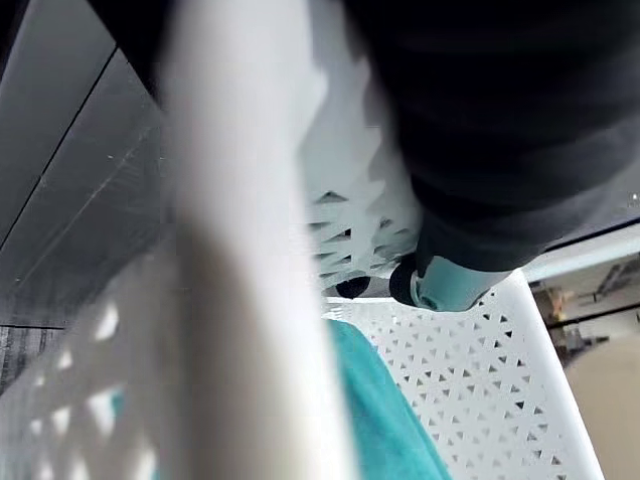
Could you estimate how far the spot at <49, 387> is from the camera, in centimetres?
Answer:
13.2 centimetres or so.
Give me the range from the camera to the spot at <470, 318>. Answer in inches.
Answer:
I'd say 8.6 inches.
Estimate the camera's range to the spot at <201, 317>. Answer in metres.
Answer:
I'd estimate 0.061 metres.
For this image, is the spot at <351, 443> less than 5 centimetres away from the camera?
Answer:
no
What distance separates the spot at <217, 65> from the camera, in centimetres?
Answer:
Somewhere near 5.4 centimetres.
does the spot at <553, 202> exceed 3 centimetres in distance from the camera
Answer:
yes
